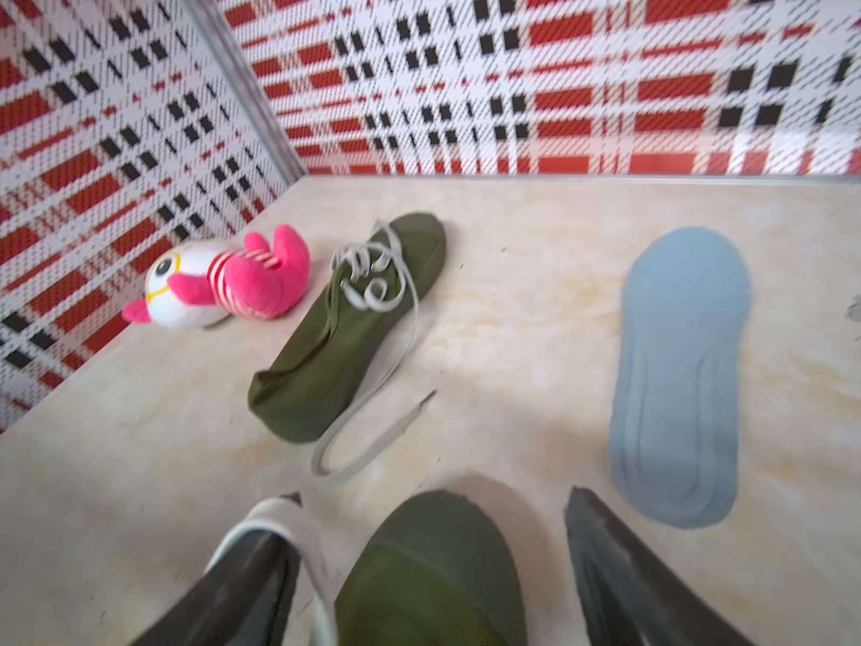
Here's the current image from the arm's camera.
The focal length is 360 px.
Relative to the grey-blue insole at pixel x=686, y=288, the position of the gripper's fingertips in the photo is lower.
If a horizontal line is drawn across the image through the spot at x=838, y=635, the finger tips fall above it.
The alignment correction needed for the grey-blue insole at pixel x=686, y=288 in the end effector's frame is 203 millimetres right and 22 millimetres down.
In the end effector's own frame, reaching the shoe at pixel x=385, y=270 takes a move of 45 millimetres left, 29 millimetres down and 267 millimetres forward.
